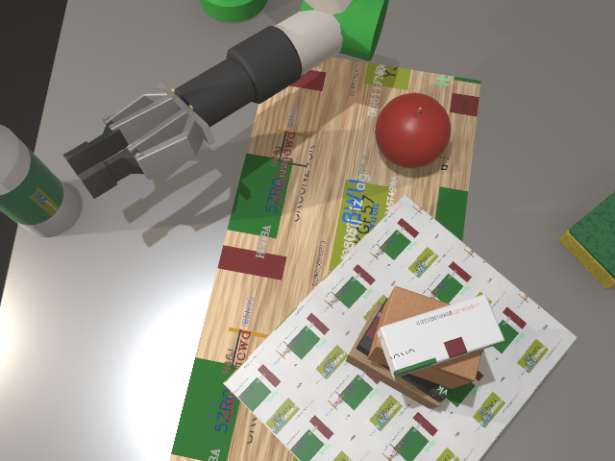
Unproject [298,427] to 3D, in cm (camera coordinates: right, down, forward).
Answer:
(-0.8, 16.3, 49.6)

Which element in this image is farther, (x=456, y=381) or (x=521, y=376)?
(x=521, y=376)

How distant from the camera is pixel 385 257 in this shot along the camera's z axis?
54.2 cm

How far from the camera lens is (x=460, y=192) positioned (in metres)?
0.646

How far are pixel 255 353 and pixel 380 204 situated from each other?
221mm

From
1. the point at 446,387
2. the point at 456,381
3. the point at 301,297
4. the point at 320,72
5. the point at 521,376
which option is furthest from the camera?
the point at 320,72

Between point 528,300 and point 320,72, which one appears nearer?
point 528,300

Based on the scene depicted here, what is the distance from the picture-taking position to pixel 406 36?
713 mm

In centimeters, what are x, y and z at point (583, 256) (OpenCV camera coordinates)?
(27.8, 2.7, 60.6)

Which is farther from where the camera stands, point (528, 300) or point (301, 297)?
point (301, 297)

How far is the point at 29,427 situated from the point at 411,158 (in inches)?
17.88

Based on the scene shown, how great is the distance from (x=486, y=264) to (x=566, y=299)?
0.424 ft

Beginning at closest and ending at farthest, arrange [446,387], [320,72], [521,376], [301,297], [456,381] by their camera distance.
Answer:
[456,381], [446,387], [521,376], [301,297], [320,72]

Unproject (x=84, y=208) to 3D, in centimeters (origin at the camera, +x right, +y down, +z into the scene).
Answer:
(-24.0, -2.3, 64.6)

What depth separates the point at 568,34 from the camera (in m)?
0.712

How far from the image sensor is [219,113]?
52.7 cm

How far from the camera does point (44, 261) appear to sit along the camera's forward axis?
62.7cm

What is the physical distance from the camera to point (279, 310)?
606 mm

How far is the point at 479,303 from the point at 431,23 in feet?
1.498

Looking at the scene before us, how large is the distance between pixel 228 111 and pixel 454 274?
247 millimetres

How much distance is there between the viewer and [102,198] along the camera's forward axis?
0.649m

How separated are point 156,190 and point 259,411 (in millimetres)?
276

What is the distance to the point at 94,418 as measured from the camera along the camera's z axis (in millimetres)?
576
